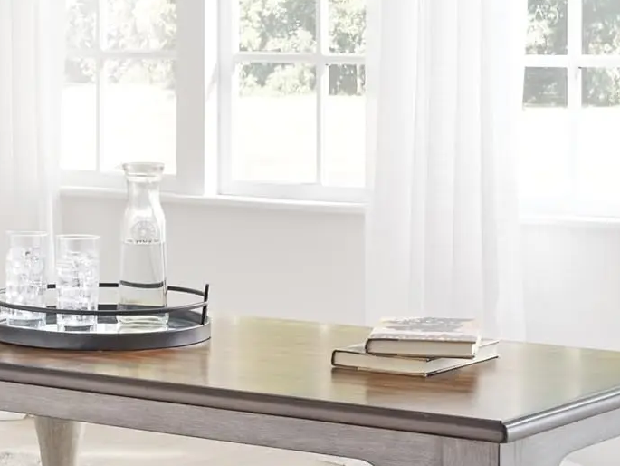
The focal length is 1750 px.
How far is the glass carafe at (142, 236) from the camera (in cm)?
319.1
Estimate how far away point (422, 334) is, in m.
2.854
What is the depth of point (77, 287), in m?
3.156
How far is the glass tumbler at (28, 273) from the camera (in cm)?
322.3
